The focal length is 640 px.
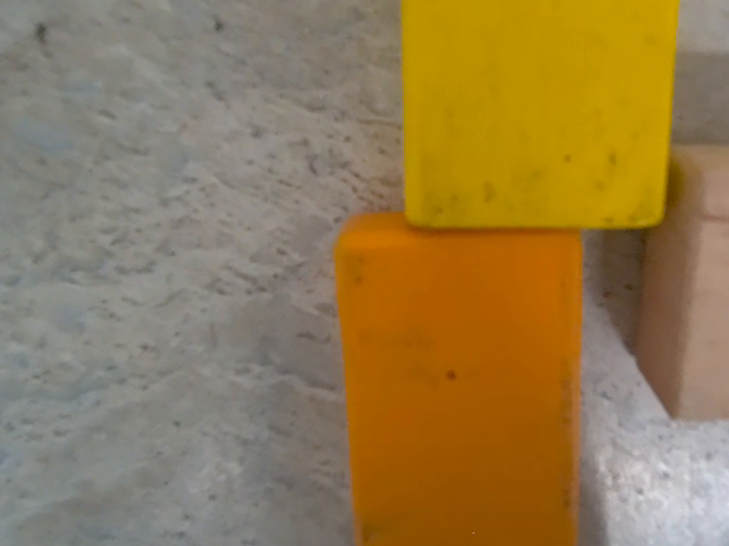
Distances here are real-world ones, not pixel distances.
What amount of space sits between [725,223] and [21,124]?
81 millimetres

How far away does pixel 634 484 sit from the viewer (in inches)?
3.53

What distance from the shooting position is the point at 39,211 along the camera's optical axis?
0.086 m

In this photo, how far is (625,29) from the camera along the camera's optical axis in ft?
0.193

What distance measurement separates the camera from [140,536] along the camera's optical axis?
98mm

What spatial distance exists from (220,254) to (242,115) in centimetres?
1.7

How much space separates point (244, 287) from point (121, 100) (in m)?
0.025

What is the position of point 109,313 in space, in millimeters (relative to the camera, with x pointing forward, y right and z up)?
(89, -31, -4)

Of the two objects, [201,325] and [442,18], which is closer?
[442,18]

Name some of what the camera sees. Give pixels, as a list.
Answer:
- flat orange wooden bar (462,394)

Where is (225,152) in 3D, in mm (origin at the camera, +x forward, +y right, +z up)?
(81, -16, 14)

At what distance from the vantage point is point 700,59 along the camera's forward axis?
0.071m

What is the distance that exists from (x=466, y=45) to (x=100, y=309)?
0.056 metres

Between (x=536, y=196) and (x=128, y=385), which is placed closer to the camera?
(x=536, y=196)

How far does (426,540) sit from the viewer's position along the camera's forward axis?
7.9 centimetres

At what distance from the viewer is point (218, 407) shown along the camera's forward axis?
0.300 feet

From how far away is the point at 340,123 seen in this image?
7.9cm
